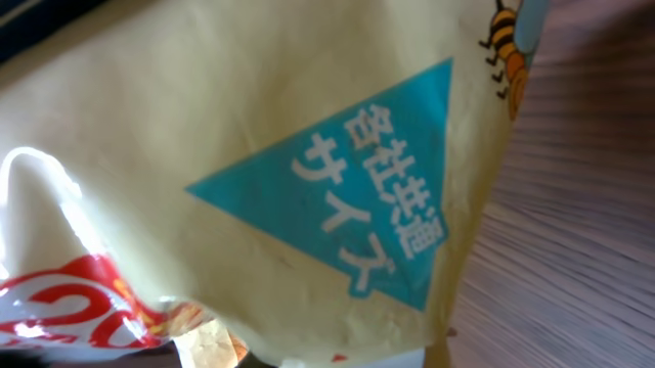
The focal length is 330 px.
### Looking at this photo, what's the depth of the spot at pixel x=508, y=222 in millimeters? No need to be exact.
210mm.

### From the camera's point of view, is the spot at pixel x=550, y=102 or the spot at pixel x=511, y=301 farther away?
The spot at pixel x=511, y=301.

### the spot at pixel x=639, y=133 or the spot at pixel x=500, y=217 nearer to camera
The spot at pixel x=639, y=133.

